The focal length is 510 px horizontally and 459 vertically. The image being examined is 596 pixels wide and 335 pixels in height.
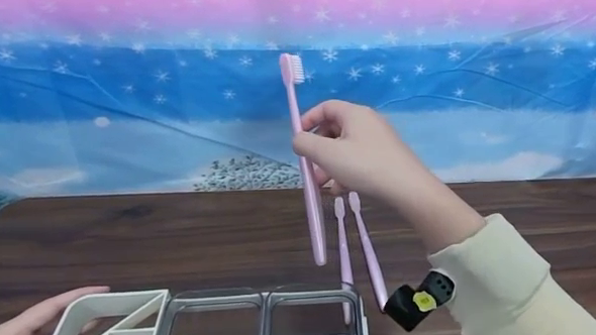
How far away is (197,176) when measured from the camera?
682 mm

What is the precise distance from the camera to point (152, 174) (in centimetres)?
68.3

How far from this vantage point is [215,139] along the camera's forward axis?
2.123ft

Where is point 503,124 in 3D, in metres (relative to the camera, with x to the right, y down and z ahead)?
(0.272, -0.061, 0.635)

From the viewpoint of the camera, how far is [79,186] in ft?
2.286

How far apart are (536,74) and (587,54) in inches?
2.69

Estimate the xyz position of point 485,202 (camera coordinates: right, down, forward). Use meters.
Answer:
(0.243, 0.053, 0.639)

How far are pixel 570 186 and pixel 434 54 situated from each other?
29.6 cm

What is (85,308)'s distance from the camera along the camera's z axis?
0.436 metres

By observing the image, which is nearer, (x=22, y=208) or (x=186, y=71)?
(x=186, y=71)

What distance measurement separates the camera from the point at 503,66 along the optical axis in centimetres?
59.5

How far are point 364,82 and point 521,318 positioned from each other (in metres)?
0.367

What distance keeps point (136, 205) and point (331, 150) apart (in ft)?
1.328

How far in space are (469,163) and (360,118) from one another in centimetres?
38.8

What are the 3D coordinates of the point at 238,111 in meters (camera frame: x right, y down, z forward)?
(-0.070, -0.076, 0.621)

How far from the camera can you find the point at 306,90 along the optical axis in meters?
0.599

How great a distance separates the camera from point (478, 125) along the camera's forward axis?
636 mm

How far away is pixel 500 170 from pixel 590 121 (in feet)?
0.469

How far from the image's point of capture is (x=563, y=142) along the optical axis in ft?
2.129
